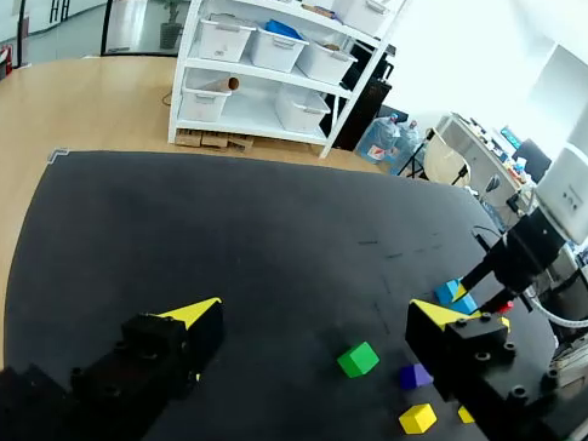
distance from camera to the spot at pixel (164, 38)	1.97 m
closer to viewer the spot at pixel (514, 336) vs the spot at pixel (439, 92)	the spot at pixel (514, 336)
the spot at pixel (180, 228) distance from viewpoint	0.31 m
straight-line distance the spot at pixel (473, 67) to the spot at pixel (369, 161)	1.88 m
